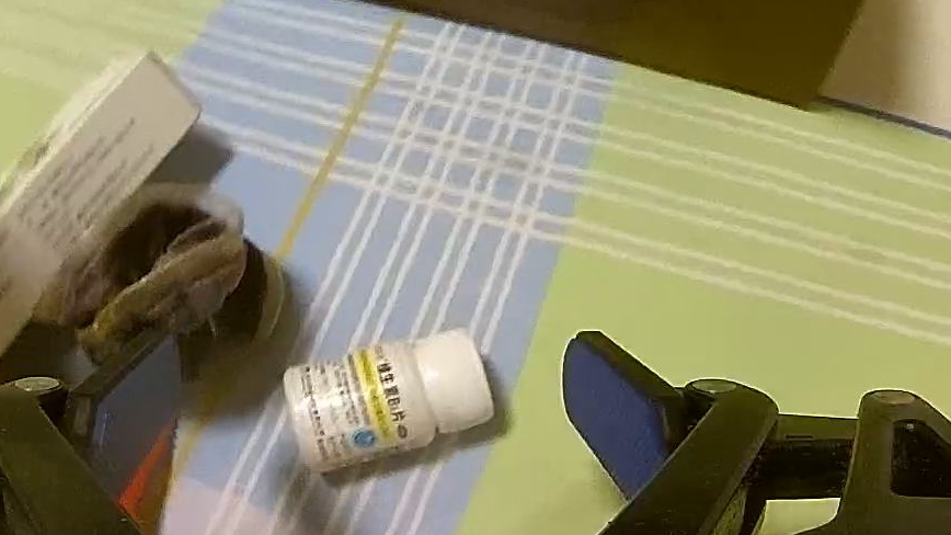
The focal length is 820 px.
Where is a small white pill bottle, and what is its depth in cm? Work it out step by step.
Position in the image: (387, 397)
Edge pixels: (289, 423), (486, 374)
Size in pixels = sqrt((486 - 289)^2 + (423 - 374)^2) = 203 px
Physical size ≈ 4.8 cm
Distance = focal length * physical size / size in pixels = 820 * 4.8 / 203 = 19.4 cm
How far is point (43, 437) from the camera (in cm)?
7.9
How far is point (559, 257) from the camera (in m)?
0.230
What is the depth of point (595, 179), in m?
0.242
